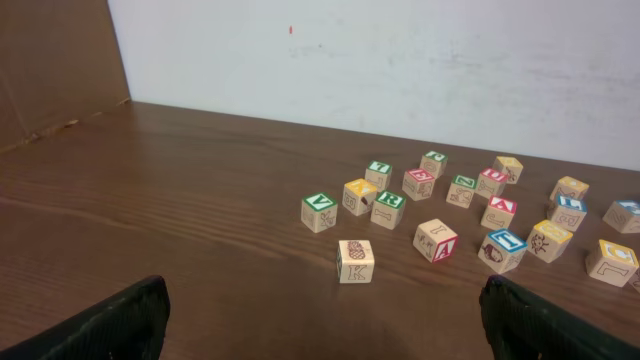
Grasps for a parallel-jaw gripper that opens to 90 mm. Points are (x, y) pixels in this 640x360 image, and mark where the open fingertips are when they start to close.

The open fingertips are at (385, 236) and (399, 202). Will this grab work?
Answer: Yes

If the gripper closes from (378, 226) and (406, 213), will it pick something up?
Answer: Yes

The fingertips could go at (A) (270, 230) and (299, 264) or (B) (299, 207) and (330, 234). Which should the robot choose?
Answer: B

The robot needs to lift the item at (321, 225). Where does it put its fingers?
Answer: [[292, 216], [344, 220]]

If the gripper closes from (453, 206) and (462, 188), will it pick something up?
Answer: Yes

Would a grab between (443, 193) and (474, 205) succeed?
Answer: Yes

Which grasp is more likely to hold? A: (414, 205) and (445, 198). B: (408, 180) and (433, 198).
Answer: B

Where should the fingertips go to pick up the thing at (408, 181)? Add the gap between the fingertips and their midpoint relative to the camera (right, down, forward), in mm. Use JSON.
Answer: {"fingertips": [[401, 175], [432, 206]], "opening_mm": 76, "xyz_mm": [128, 13, 442]}

